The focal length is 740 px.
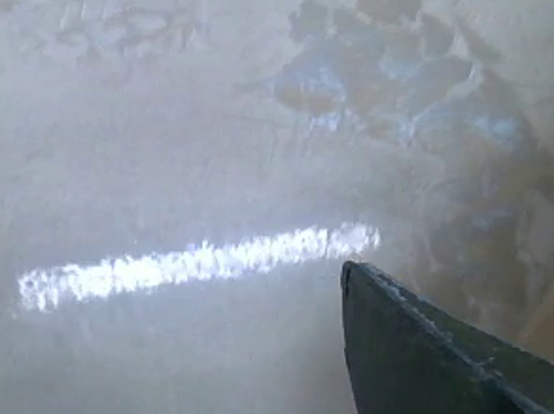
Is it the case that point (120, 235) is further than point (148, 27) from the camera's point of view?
No

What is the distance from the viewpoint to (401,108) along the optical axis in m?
0.279

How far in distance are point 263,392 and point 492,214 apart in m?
0.108

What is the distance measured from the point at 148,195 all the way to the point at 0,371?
7.1cm

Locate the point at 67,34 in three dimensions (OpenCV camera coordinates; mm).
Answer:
(-71, -59, 242)

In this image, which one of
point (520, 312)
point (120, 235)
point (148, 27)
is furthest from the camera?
point (520, 312)

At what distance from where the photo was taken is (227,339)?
0.235m

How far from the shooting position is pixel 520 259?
0.916ft

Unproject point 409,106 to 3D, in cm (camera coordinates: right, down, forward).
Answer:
(4.8, -3.8, 28.0)

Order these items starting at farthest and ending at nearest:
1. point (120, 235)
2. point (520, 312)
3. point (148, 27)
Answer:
point (520, 312) → point (148, 27) → point (120, 235)

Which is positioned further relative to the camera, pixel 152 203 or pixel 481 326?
pixel 481 326

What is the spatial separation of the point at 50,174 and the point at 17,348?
0.055 metres

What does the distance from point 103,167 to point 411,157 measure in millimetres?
112

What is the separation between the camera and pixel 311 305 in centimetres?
24.8

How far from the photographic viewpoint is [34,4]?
24.1 cm

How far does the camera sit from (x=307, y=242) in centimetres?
25.3

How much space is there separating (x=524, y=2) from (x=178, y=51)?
0.491 feet

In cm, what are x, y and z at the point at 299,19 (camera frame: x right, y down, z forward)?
(0.8, -7.0, 27.4)

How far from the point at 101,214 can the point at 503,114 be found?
0.524ft

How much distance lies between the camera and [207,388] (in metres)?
0.229

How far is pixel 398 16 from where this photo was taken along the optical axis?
11.39 inches

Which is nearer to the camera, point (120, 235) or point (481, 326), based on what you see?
point (120, 235)

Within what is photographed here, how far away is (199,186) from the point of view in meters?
0.245
